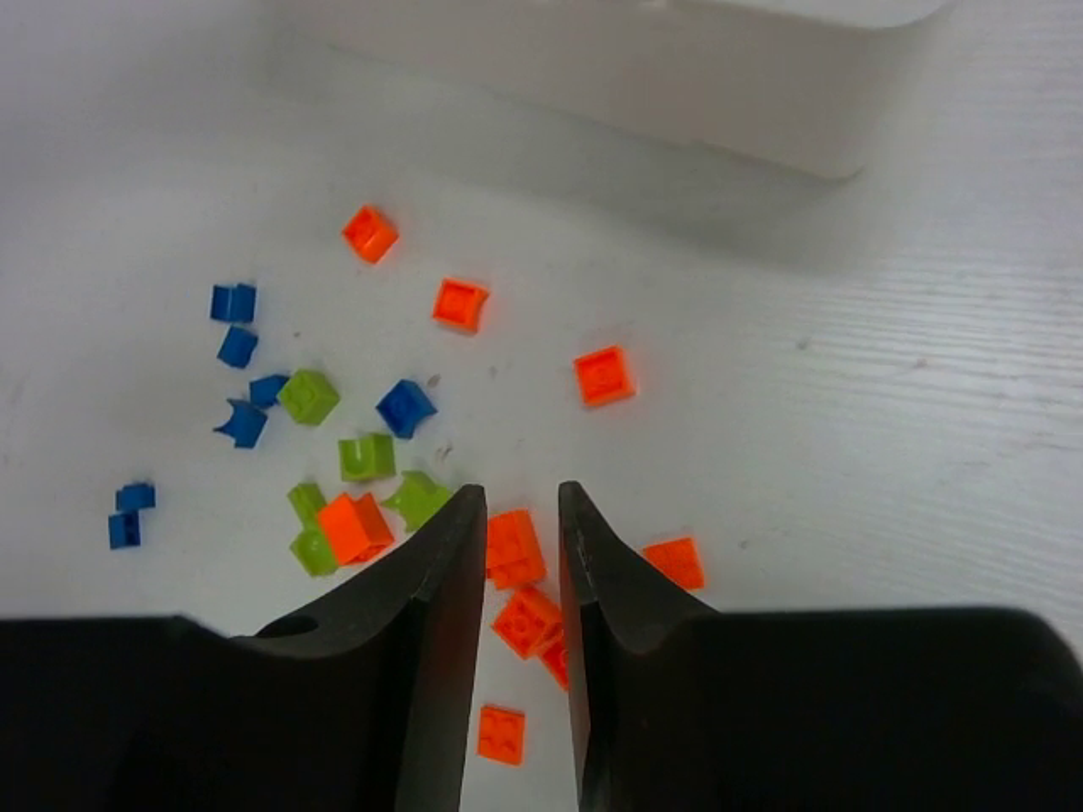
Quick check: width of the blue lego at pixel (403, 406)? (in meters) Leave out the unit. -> 0.018
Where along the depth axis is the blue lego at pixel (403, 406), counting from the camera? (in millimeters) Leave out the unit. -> 244
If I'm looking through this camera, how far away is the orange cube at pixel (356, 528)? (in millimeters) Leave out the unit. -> 239
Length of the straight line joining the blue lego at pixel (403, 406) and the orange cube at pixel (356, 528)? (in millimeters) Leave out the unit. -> 47
